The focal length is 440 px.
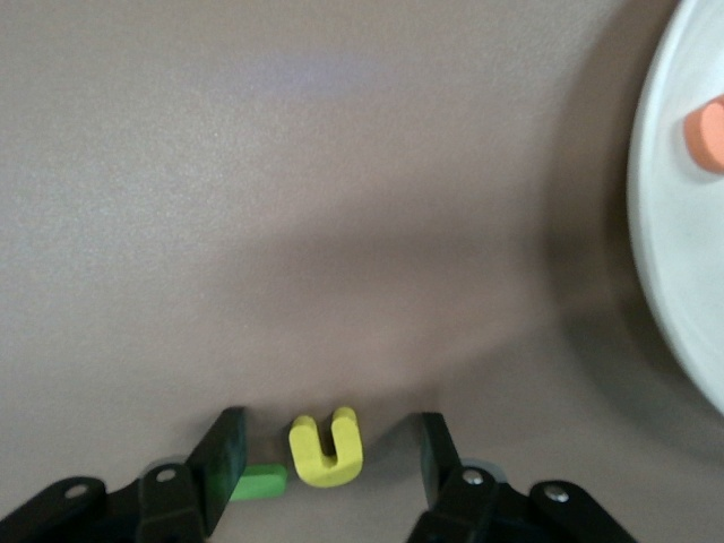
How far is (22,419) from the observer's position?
14.8 cm

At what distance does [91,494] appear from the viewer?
10.4 centimetres

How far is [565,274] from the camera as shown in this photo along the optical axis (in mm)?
151

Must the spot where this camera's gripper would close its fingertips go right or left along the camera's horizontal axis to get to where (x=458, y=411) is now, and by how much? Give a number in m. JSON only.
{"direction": "right", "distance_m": 0.045}

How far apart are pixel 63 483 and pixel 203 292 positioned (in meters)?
0.06

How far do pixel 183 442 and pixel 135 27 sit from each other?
13.7cm

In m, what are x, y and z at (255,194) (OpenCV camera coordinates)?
(-0.036, -0.026, 0.143)

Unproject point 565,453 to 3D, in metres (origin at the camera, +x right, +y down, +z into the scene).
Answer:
(0.074, 0.067, 0.161)

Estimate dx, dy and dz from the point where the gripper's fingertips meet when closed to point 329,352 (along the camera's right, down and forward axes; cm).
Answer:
(-0.1, -3.2, -1.2)

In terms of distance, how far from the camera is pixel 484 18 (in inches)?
5.49

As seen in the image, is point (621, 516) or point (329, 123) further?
point (621, 516)

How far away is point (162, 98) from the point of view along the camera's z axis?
0.14 meters

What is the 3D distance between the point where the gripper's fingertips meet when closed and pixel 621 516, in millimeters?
114

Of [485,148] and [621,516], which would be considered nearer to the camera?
[485,148]

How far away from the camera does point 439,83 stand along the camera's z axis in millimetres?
141

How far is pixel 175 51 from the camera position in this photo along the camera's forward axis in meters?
0.14

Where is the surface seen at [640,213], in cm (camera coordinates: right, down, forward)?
(7.8, -1.7, 12.3)

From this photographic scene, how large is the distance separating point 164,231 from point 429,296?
3.57 inches

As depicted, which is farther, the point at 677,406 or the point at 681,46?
the point at 677,406

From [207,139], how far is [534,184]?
0.356 feet

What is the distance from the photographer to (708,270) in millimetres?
149

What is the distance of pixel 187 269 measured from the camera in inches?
5.70

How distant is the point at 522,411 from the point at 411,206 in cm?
8.4

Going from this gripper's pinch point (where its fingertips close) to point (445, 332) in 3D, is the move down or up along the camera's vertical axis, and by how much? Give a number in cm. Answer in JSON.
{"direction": "up", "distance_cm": 3.9}
